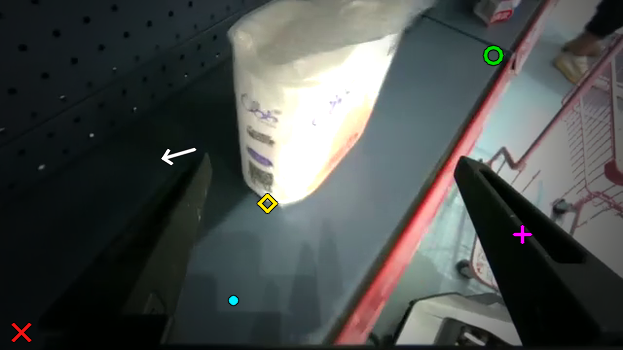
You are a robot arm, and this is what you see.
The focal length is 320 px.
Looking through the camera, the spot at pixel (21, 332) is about 24 cm away.
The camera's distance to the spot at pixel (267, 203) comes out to 31 cm.
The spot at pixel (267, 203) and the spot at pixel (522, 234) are 24 cm apart.
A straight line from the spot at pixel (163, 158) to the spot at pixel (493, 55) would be 45 cm long.
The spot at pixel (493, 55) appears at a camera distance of 44 cm.
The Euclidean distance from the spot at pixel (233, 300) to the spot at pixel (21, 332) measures 16 cm.
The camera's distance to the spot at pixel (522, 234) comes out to 9 cm.
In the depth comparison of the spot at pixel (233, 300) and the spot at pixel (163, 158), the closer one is the spot at pixel (233, 300).
